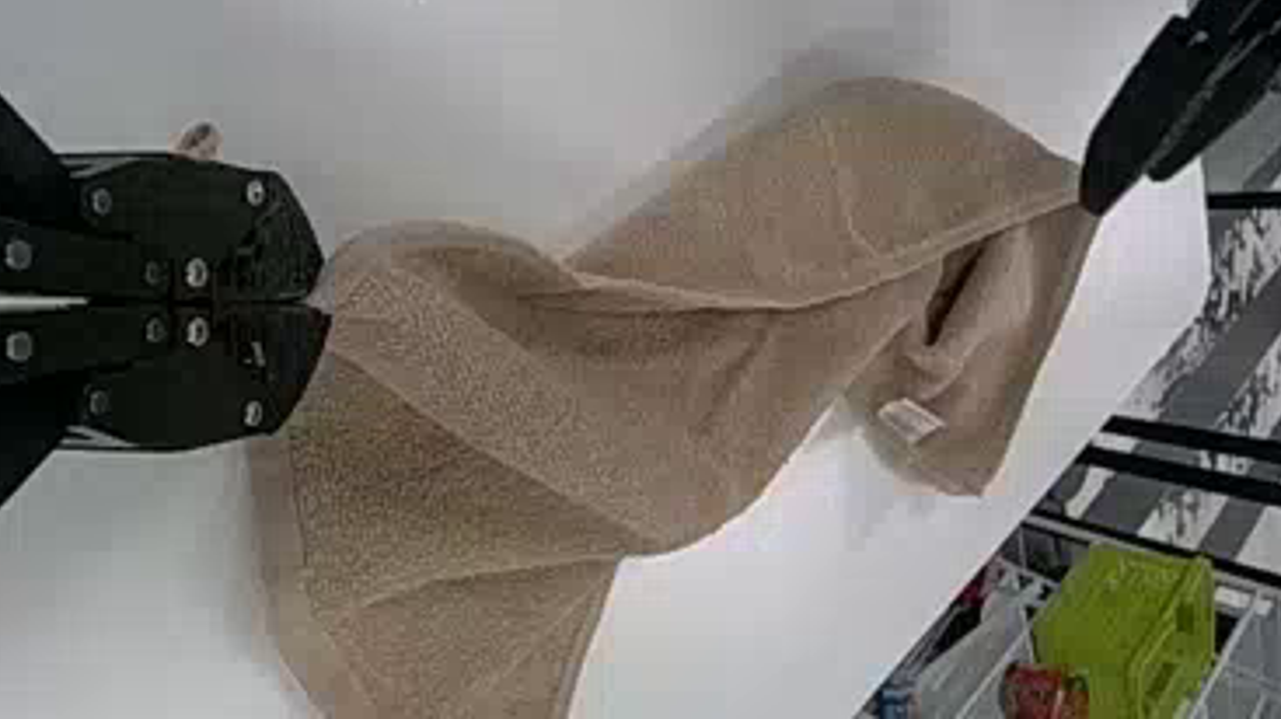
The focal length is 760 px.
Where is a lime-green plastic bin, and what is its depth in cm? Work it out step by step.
Pixel: (1125, 626)
Opposite edges: (1038, 622), (1211, 645)
Span in pixels = √((1211 - 1038)² + (645 - 622)²) = 175 px
Physical span ≈ 35.5 cm
Depth = focal length · physical span / span in pixels = 760 · 35.5 / 175 = 154.2 cm
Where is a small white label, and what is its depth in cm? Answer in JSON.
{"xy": [902, 413], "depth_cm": 42.3}
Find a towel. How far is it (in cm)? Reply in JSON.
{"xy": [560, 406], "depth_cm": 28.2}
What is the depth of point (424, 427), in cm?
27.7
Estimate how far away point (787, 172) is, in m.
0.366
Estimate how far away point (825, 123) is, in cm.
38.1
